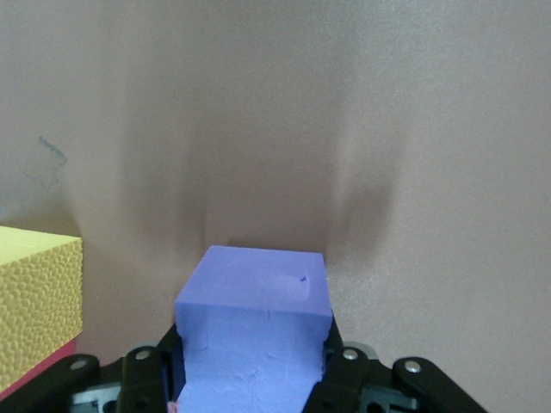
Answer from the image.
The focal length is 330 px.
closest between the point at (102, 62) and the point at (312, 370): The point at (312, 370)
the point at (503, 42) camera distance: 15.4 cm
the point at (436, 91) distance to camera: 16.1 cm
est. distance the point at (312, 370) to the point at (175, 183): 11.7 cm
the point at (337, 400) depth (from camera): 8.5 cm
